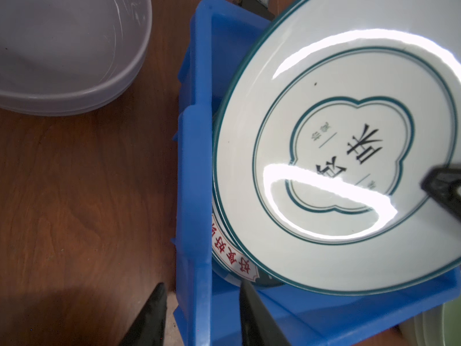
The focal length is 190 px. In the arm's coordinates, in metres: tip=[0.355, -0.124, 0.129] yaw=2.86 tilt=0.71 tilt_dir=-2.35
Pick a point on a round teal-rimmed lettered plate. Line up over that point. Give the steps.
Round teal-rimmed lettered plate: at (352, 106)
Spot straight below the gripper: (189, 278)
Error right in the image ~ 0.106 m
Error up in the image ~ 0.104 m
Image right, in the arm's axes = (cos(yaw), sin(yaw)) = (cos(2.86), sin(2.86)) = (-0.961, 0.278)
Image up, in the arm's axes = (-sin(yaw), cos(yaw)) = (-0.278, -0.961)
Move = error right * image right + error up * image up = 0.106 * (-0.961, 0.278) + 0.104 * (-0.278, -0.961) = (-0.131, -0.070) m
New position = tip + move = (0.355, -0.124) + (-0.131, -0.070) = (0.224, -0.194) m
Distance to move = sqrt((-0.131)**2 + (-0.070)**2) = 0.149 m
Lined up to begin with (within 0.02 m)? 0.149 >= 0.02, so no
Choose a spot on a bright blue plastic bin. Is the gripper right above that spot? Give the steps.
Bright blue plastic bin: at (317, 319)
Spot straight below the gripper: (189, 278)
Error right in the image ~ 0.123 m
Error up in the image ~ -0.051 m
Image right, in the arm's axes = (cos(yaw), sin(yaw)) = (cos(2.86), sin(2.86)) = (-0.961, 0.278)
Image up, in the arm's axes = (-sin(yaw), cos(yaw)) = (-0.278, -0.961)
Move = error right * image right + error up * image up = 0.123 * (-0.961, 0.278) + (-0.051) * (-0.278, -0.961) = (-0.104, 0.083) m
New position = tip + move = (0.355, -0.124) + (-0.104, 0.083) = (0.251, -0.041) m
Distance to move = sqrt((-0.104)**2 + 0.083**2) = 0.133 m
Lined up (within 0.02 m)? 0.133 >= 0.02, so no
